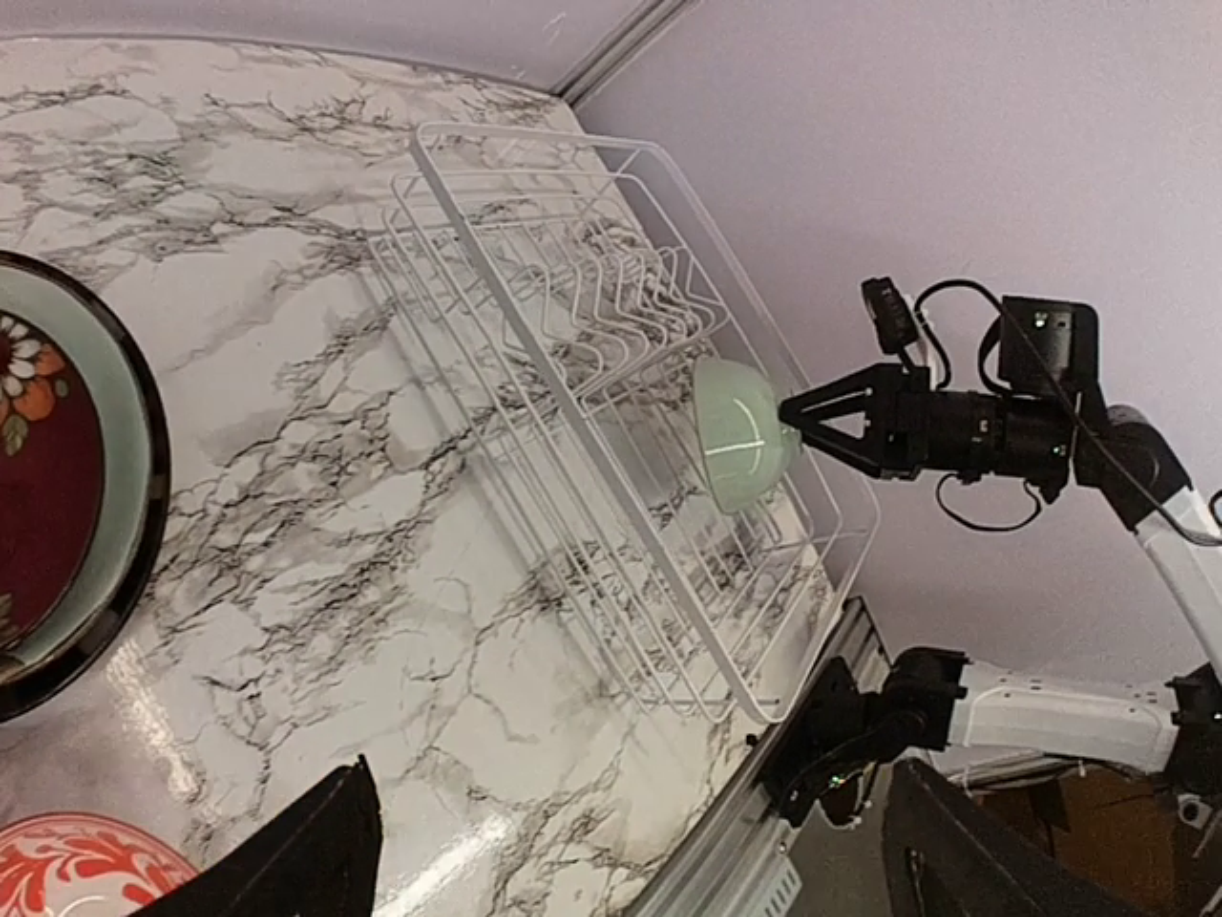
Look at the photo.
Operator: Quick check: the pale green bowl at pixel (749, 449) wider than 100 millimeters?
A: Yes B: No
Robot: B
Operator: Which is closest to the camera between the plate at pixel (111, 549) and the pale green bowl at pixel (749, 449)?
A: the plate B: the pale green bowl
Robot: A
